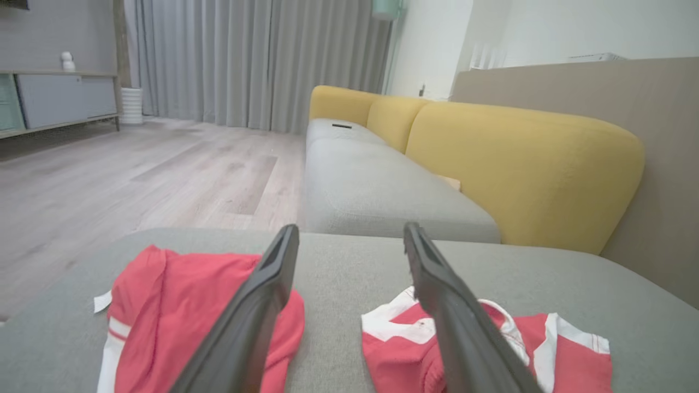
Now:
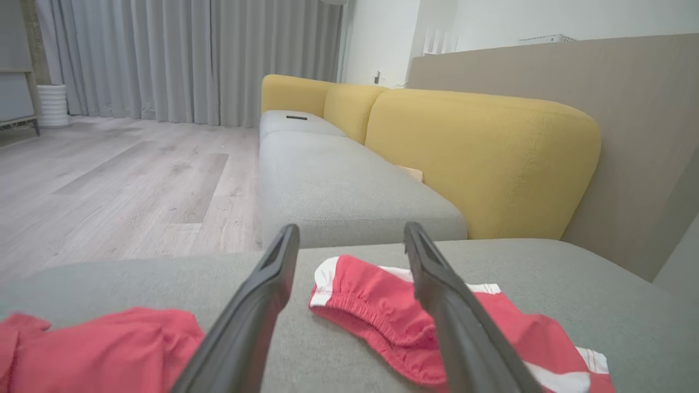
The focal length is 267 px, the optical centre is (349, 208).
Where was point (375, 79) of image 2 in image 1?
[420, 92]
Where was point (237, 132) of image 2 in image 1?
[286, 138]
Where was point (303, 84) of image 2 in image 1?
[350, 95]
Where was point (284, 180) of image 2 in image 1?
[330, 180]
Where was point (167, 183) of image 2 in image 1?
[224, 178]
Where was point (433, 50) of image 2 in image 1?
[480, 65]
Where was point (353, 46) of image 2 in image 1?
[400, 60]
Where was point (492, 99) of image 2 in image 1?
[534, 114]
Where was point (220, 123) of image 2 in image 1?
[271, 129]
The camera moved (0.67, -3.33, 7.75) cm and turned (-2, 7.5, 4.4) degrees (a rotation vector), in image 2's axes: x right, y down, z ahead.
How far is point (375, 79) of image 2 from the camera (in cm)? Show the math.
In image 1: (420, 92)
Lens distortion: small
With the camera's turn undone = (420, 92) rotated by (2, -7.5, -4.4) degrees = (375, 80)
Parallax in y = 80 - 79 = 1 px, too small to triangulate
Depth by eye ≈ 232.2 cm
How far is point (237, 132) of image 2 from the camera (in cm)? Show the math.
In image 1: (286, 138)
Lens distortion: small
With the camera's turn undone = (286, 138) rotated by (2, -7.5, -4.4) degrees = (241, 131)
Parallax in x = 241 - 237 = 4 px, too small to triangulate
Depth by eye ≈ 309.7 cm
